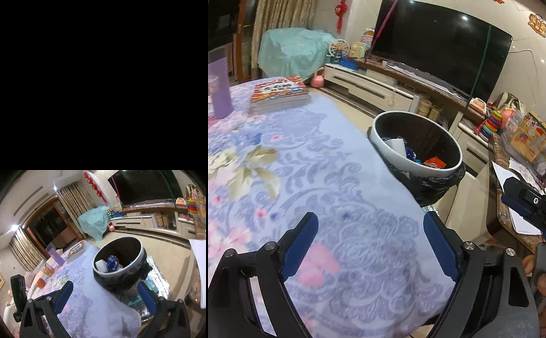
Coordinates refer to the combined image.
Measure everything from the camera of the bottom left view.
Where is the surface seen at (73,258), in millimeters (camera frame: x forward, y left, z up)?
(526, 215, 3)

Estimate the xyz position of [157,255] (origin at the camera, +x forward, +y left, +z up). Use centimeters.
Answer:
(74.3, -58.8, 3.1)

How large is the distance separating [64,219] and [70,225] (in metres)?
0.362

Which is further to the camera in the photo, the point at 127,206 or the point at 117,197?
the point at 117,197

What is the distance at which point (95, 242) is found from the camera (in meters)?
2.018

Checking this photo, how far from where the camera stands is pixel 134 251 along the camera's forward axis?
0.334m

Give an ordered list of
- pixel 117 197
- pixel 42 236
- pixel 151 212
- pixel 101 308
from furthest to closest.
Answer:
pixel 42 236, pixel 117 197, pixel 151 212, pixel 101 308

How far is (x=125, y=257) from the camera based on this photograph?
380 millimetres

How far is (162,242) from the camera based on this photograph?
2.691ft

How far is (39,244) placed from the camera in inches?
84.24

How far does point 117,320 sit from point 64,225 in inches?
150.81

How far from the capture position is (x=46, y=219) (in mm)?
2470

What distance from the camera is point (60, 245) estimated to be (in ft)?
11.397

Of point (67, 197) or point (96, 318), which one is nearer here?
point (96, 318)

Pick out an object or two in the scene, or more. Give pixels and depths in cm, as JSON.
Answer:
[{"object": "orange fruit", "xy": [41, 283], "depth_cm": 48.6}]

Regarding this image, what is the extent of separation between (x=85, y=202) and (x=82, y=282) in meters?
2.901

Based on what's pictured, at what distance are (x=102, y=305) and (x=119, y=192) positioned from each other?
1.630 metres

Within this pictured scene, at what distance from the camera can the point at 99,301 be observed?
7.81 inches
